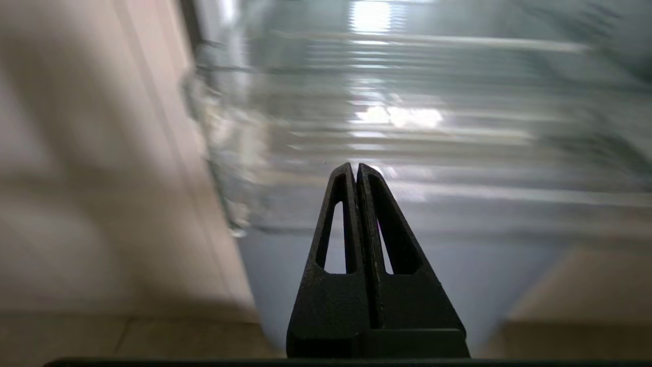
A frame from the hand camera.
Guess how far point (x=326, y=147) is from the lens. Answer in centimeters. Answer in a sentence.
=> The z-distance from the camera to point (x=326, y=147) is 46.1 cm.
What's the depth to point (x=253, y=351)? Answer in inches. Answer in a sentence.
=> The camera is separated from point (x=253, y=351) by 37.6 in.
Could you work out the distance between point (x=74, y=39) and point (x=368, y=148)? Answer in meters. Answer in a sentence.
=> The actual distance between point (x=74, y=39) and point (x=368, y=148) is close to 0.417 m.
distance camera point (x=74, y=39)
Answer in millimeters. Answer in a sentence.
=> The camera is separated from point (x=74, y=39) by 428 mm.
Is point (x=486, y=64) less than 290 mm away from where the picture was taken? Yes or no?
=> no
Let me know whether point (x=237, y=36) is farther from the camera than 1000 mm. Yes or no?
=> no
